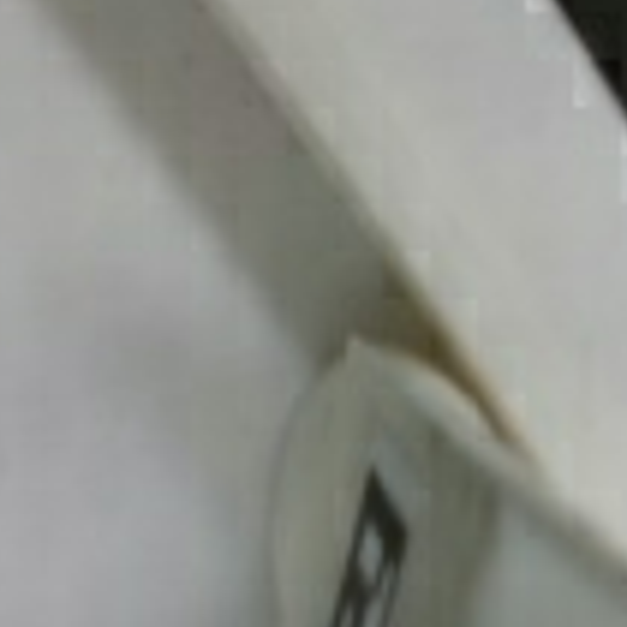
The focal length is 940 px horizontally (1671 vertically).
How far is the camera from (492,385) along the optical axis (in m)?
0.12

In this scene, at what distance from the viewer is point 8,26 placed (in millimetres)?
141

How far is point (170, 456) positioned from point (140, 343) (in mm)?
11

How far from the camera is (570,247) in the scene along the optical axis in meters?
0.12

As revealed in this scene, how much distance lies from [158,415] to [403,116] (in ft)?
0.16

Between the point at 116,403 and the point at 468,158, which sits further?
the point at 116,403

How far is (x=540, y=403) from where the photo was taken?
125 mm

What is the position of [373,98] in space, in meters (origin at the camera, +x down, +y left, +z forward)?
(-0.015, -0.008, 0.121)

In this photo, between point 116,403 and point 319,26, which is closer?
point 319,26

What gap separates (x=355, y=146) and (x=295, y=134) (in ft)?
0.09

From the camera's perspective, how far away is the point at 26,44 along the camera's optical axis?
0.14 metres

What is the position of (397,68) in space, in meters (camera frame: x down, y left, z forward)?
(-0.017, -0.011, 0.121)

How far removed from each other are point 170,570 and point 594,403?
67 mm

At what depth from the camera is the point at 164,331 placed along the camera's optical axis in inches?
5.75

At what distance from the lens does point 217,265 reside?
0.480 ft

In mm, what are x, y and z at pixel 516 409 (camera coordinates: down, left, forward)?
(7, -27, 125)

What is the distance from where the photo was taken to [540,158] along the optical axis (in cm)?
12.3

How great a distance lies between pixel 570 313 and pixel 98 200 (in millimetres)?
69

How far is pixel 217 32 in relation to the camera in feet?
0.47

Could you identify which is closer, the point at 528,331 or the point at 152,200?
the point at 528,331
